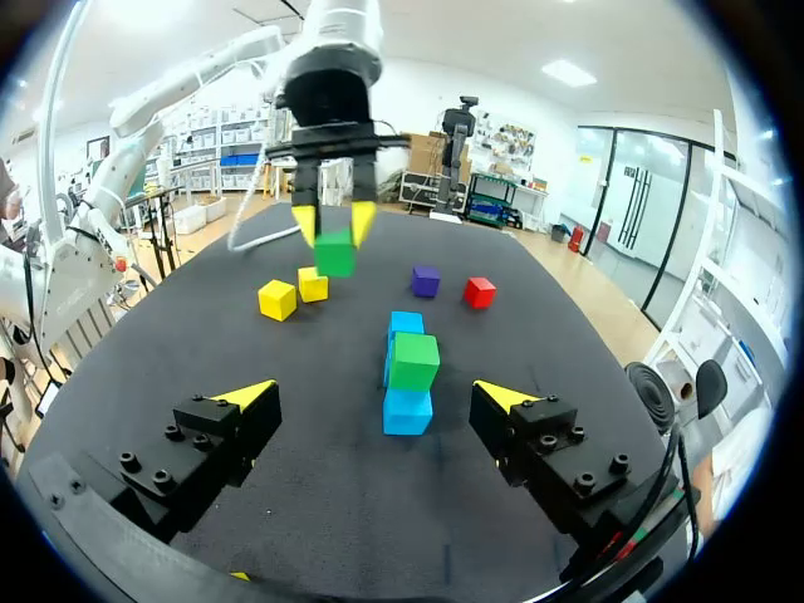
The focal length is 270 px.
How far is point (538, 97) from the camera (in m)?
3.08
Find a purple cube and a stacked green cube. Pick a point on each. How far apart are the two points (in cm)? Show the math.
Purple cube: pixel (427, 279), depth ≈ 33.8 cm
Stacked green cube: pixel (411, 359), depth ≈ 16.8 cm
Difference across the image ≈ 7.1 cm
Depth difference = 33.8 − 16.8 = 17.0 cm
Total distance = √(difference across the image² + depth difference²) = √(7.1² + 17.0²) = 18.4 cm
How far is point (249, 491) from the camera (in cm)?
11.7
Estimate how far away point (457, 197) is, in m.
3.54
